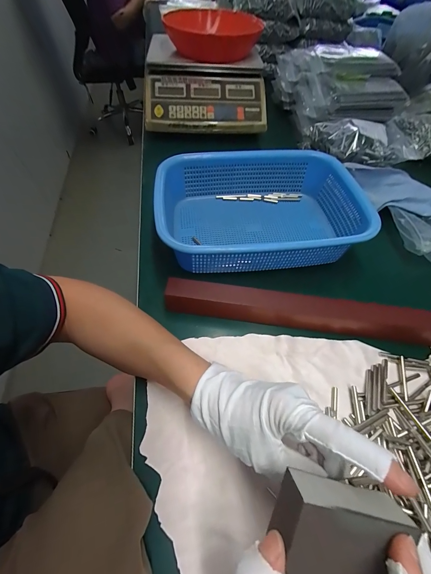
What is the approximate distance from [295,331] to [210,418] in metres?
0.157

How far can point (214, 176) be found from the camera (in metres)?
0.424

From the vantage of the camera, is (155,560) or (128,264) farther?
(128,264)

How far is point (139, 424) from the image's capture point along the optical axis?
24.7 centimetres

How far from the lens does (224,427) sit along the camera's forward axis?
0.623 feet

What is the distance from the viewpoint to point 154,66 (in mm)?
497

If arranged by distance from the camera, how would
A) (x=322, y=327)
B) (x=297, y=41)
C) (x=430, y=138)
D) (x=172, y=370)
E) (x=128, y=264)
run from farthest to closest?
(x=128, y=264) → (x=297, y=41) → (x=430, y=138) → (x=322, y=327) → (x=172, y=370)

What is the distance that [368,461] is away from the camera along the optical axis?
0.448 feet

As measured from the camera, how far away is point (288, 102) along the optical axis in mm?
610

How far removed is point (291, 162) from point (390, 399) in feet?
1.208

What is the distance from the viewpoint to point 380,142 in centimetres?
44.3

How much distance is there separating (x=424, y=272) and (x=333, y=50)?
1.677 feet

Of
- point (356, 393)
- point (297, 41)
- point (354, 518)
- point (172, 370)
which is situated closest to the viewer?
point (354, 518)

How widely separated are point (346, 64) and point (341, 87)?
6.5cm

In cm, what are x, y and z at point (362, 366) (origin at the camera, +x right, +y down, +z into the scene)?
(16.8, 9.1, 28.7)

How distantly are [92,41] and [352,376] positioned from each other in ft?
5.357

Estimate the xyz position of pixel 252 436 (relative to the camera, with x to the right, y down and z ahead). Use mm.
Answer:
(26, 105, 176)

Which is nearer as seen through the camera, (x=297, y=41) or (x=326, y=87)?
(x=326, y=87)

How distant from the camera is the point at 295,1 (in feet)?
2.225

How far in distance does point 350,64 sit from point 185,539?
0.786m

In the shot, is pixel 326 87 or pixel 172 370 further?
pixel 326 87

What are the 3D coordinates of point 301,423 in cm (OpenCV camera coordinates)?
(5.5, 8.7, 16.0)

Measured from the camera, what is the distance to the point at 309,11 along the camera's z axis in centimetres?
67.6
